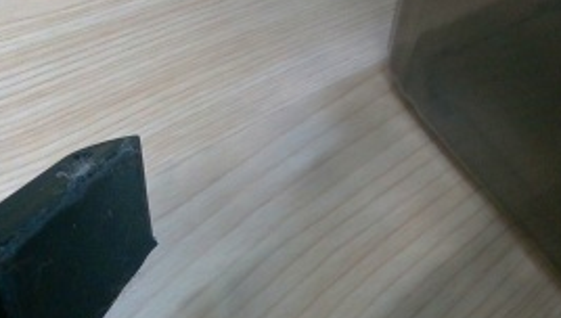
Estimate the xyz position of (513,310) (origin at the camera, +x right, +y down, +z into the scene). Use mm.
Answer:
(66, 43, 124)

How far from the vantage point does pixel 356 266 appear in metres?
0.128

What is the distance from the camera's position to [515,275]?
129mm

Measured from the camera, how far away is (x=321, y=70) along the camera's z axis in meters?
0.164

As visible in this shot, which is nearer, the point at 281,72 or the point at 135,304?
the point at 135,304

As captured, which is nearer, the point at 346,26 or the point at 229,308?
the point at 229,308

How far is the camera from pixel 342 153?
0.147m

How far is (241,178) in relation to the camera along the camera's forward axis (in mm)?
141

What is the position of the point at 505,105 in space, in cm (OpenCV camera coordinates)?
(5.4, -1.3, 10.4)

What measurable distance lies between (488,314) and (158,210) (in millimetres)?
98

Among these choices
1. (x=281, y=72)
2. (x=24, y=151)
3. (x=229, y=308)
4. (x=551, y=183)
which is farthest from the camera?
(x=281, y=72)

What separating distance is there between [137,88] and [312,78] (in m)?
0.060

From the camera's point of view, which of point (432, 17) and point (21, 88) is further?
point (21, 88)

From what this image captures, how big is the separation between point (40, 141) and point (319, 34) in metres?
0.100

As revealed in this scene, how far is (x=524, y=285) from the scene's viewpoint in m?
0.127

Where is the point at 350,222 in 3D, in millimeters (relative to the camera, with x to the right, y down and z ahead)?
(21, 19, 135)

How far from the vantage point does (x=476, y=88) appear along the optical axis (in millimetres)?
113

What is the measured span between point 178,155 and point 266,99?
0.035 metres

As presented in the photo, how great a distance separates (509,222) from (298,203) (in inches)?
2.63

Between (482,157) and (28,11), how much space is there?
165 mm

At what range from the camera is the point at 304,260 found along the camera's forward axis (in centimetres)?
12.9

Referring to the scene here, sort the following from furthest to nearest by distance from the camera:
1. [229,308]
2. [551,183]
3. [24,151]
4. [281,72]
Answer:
[281,72], [24,151], [229,308], [551,183]

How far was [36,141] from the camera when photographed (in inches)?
5.66
